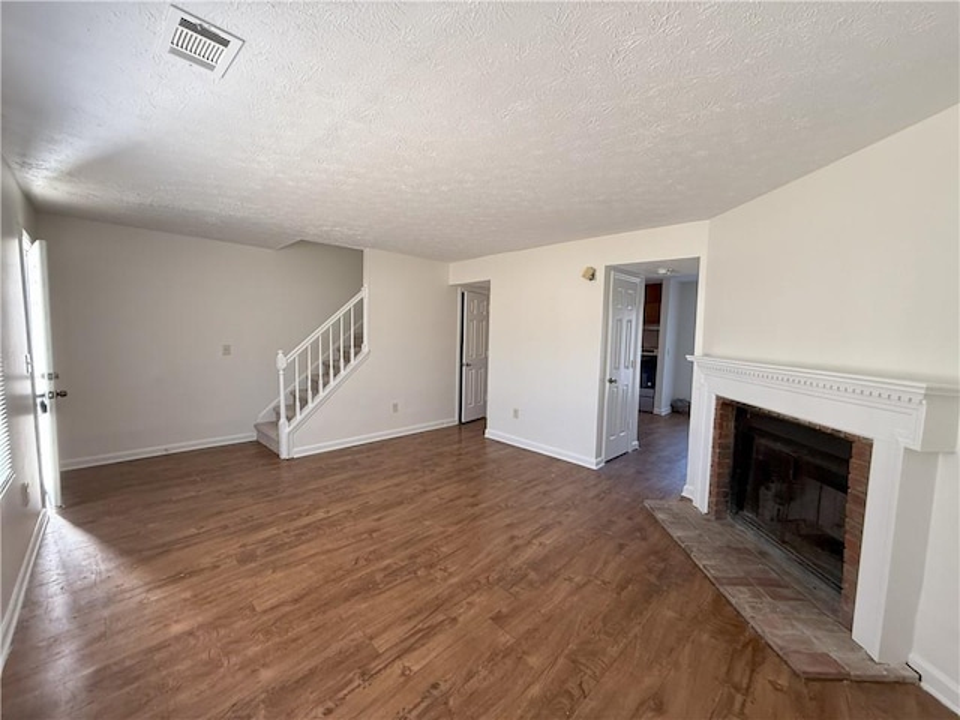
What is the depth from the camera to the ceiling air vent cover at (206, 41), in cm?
132.3
